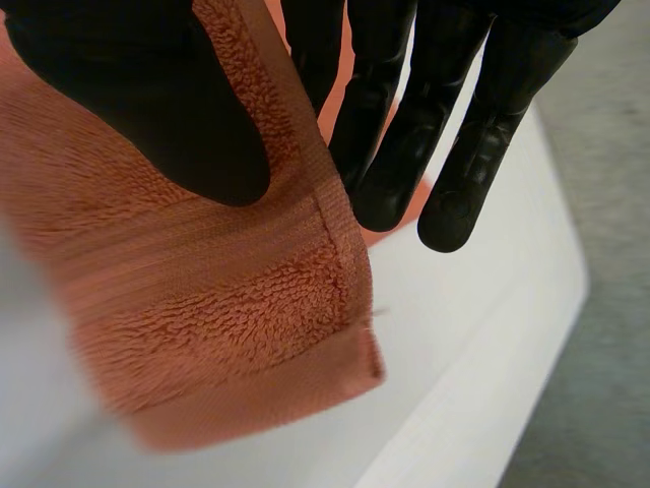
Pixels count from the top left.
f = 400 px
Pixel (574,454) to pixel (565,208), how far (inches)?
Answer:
roughly 20.1 in
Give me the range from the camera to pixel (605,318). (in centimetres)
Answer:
That's 64.3 cm.
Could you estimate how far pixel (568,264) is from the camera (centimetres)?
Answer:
About 59.1 cm from the camera.
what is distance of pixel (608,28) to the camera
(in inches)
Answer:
Its depth is about 20.1 in.
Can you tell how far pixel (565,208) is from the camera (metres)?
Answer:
I'd say 0.611 m.
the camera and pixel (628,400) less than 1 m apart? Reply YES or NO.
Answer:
YES
